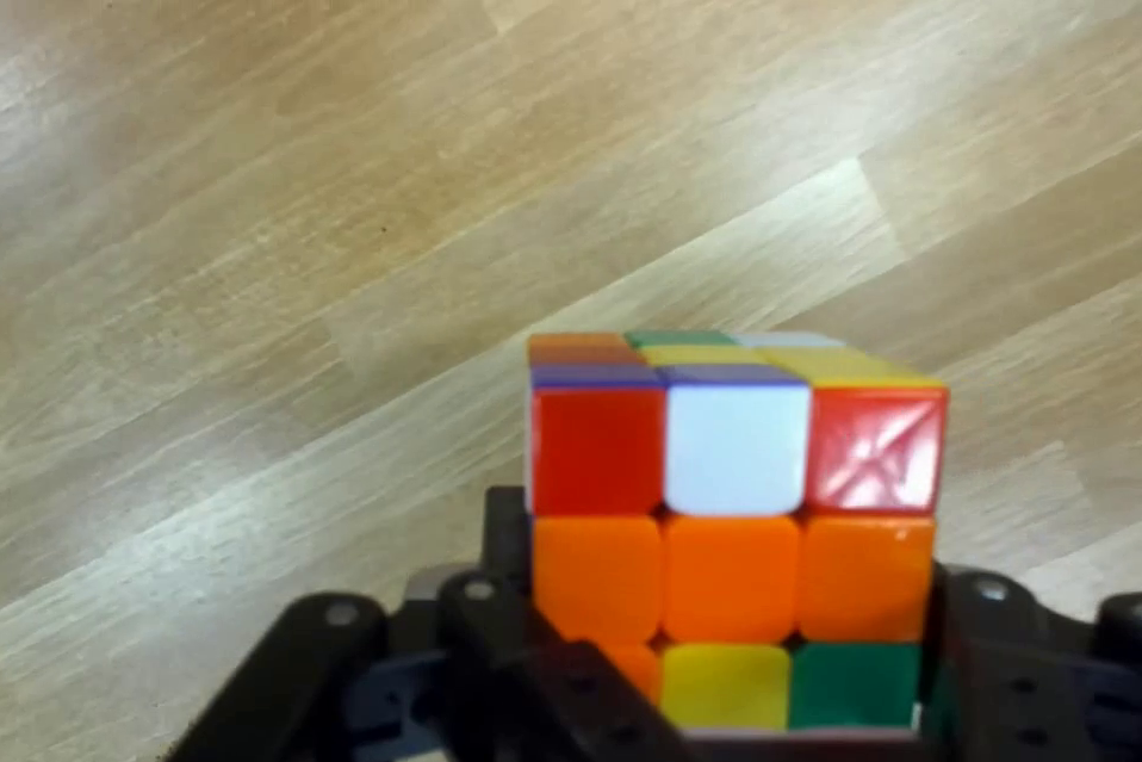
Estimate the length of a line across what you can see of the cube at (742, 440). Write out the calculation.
Actual size ≈ 2.1 cm
Edges: (664, 440), (807, 440)
Size in pixels = 807 - 664 = 143 px
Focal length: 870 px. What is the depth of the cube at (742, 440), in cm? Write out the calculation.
Distance from the camera = focal length * actual size / size in pixels = 870 * 2.1 / 143 = 12.8 cm
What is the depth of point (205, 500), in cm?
23.0
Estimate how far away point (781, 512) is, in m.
0.130
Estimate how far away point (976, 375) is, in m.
0.209
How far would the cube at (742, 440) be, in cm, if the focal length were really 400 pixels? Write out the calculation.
Distance from the camera = focal length * actual size / size in pixels = 400 * 2.1 / 143 = 5.9 cm
